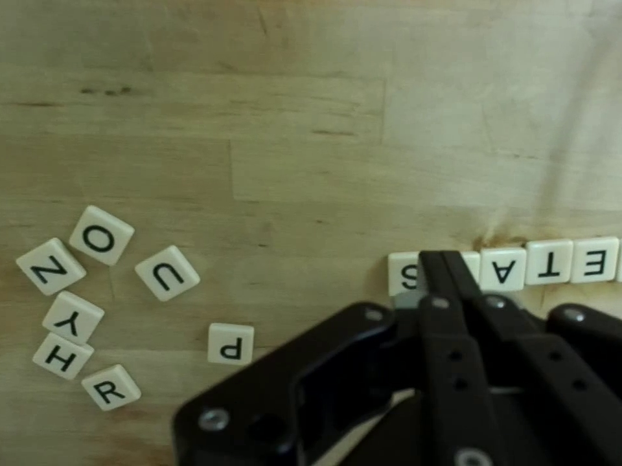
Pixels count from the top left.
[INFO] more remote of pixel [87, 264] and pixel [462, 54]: Pixel [87, 264].
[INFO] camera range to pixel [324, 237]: 7 inches.
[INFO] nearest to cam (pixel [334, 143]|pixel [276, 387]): Pixel [276, 387].
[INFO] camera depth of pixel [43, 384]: 9 inches.
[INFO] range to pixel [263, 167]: 7 inches.
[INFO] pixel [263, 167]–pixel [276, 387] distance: 4 inches.
